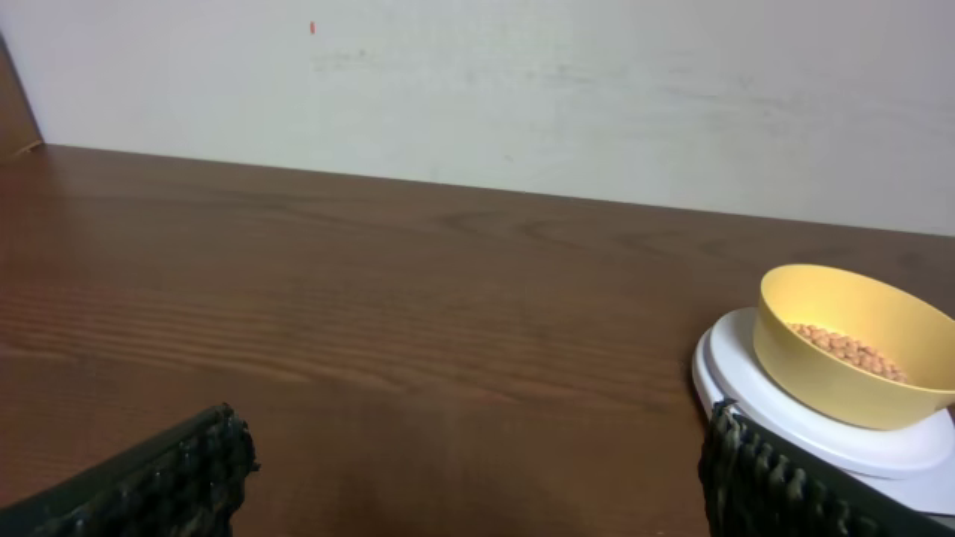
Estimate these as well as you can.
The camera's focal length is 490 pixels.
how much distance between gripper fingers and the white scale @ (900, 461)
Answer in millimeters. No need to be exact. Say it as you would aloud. two hundred ninety millimetres
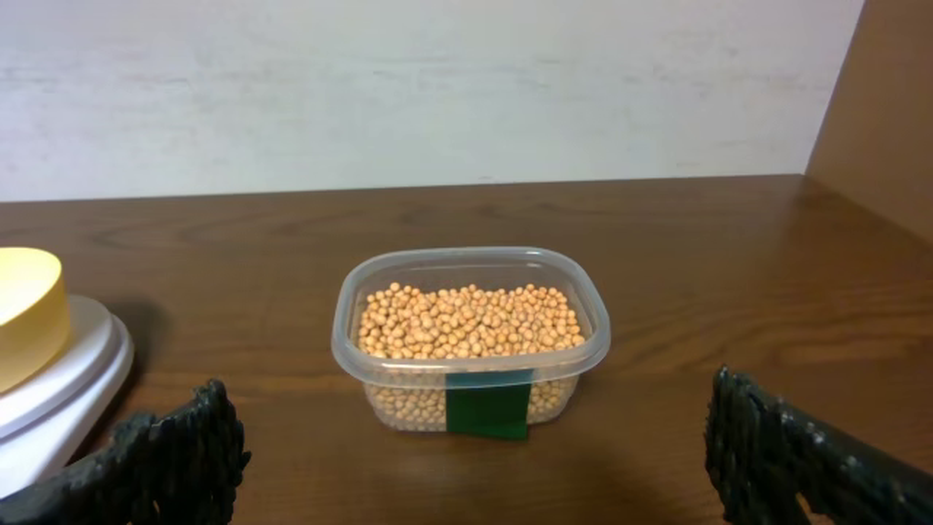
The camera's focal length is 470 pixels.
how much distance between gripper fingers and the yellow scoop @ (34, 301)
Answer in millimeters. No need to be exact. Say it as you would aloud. two hundred ninety-six millimetres
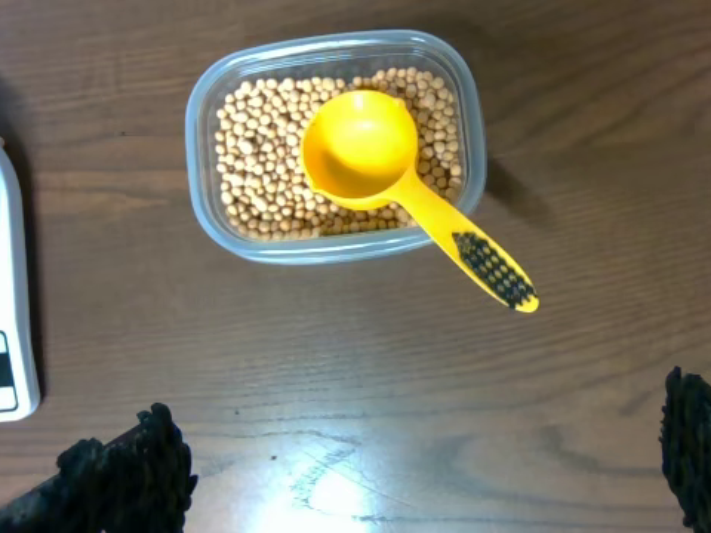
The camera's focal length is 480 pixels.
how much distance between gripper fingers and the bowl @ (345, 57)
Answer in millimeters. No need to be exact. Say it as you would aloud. two hundred twenty-nine millimetres
